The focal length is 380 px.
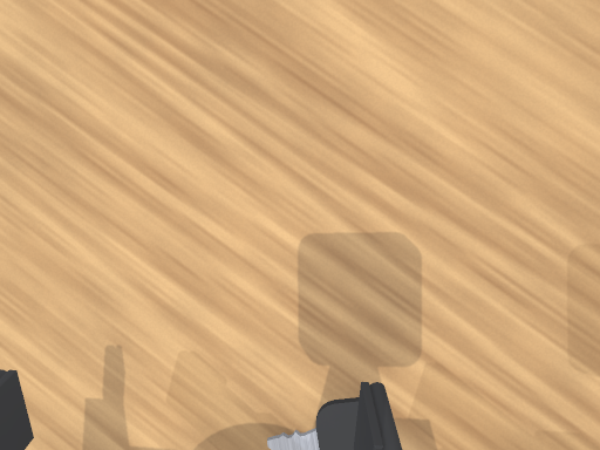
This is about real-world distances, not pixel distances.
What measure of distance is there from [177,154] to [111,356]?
0.080 metres

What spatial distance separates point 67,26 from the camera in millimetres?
143

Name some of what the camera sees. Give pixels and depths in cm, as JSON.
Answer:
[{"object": "key", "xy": [326, 430], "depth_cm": 13.3}]

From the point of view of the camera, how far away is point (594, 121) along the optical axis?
0.125 metres

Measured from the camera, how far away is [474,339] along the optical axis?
13.0cm

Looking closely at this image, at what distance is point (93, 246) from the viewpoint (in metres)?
0.143

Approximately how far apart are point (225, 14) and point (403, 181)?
0.284 feet

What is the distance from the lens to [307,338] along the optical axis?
5.36 inches

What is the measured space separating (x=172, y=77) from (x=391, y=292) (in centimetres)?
11.0

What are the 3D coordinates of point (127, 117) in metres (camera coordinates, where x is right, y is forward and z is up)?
(-0.064, 0.141, 0.040)

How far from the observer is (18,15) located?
14.4cm

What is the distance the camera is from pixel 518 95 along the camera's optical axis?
12.7 cm

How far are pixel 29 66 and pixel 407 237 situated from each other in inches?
6.04

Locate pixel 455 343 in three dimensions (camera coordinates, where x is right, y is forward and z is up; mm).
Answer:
(53, 131, -41)

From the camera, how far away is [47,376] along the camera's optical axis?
0.146m
